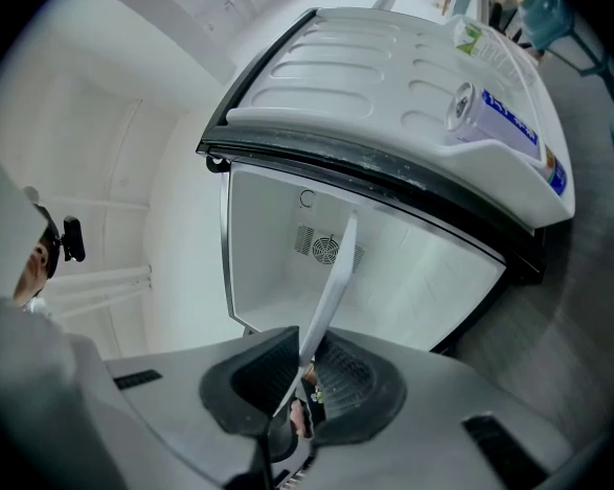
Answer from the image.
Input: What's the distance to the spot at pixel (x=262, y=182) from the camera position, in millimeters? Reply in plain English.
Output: That's 267 millimetres.
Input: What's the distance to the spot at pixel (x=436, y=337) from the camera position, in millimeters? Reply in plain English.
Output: That's 198 millimetres.
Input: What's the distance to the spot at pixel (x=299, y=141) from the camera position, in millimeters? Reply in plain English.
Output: That's 121 millimetres.
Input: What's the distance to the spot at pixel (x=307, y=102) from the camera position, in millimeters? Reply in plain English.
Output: That's 120 millimetres.
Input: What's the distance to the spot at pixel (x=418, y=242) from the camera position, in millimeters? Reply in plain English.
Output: That's 326 millimetres.
